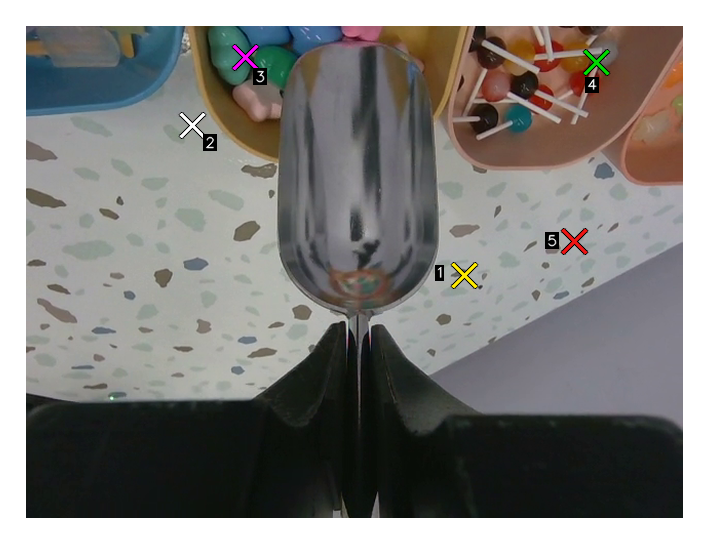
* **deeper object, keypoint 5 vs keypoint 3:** keypoint 5
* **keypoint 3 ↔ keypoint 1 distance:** 23.8 cm
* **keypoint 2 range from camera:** 20.5 cm
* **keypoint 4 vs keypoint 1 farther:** keypoint 1
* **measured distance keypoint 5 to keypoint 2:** 29.6 cm
